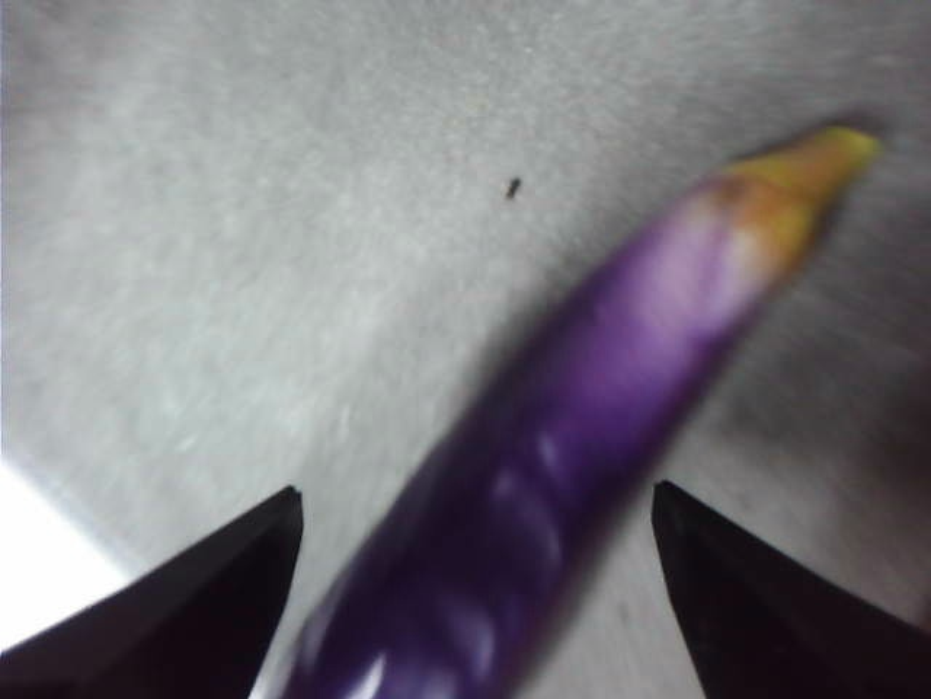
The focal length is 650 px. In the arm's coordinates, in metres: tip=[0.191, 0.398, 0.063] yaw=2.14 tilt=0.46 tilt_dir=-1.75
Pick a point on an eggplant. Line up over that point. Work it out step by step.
Eggplant: pixel (582, 437)
Going straight down, the gripper lands at: (490, 498)
Error right in the image ≈ 0.015 m
Error up in the image ≈ 0.011 m
Image right, in the arm's axes = (cos(yaw), sin(yaw)) = (cos(2.14), sin(2.14)) = (-0.539, 0.842)
Image up, in the arm's axes = (-sin(yaw), cos(yaw)) = (-0.842, -0.539)
Move = error right * image right + error up * image up = 0.015 * (-0.539, 0.842) + 0.011 * (-0.842, -0.539) = (-0.017, 0.007) m
Target = tip + move = (0.191, 0.398) + (-0.017, 0.007) = (0.174, 0.405) m
Length of the move = sqrt((-0.017)^2 + 0.007^2) = 0.018 m
Lined up already (within 0.02 m)? 0.018 < 0.02, so yes
